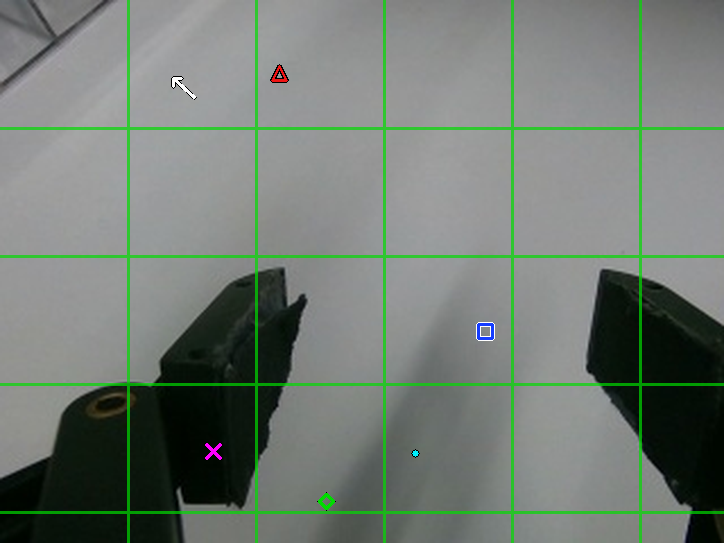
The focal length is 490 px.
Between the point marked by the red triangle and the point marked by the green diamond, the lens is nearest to the point marked by the green diamond.
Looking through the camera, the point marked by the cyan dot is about 15.5 cm away.
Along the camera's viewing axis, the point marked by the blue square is 17.2 cm out.
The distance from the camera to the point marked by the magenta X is 6.9 cm.
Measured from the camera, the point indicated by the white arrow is 22.3 cm away.
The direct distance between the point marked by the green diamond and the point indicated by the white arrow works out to 18.7 cm.
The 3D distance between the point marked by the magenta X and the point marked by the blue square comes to 12.1 cm.
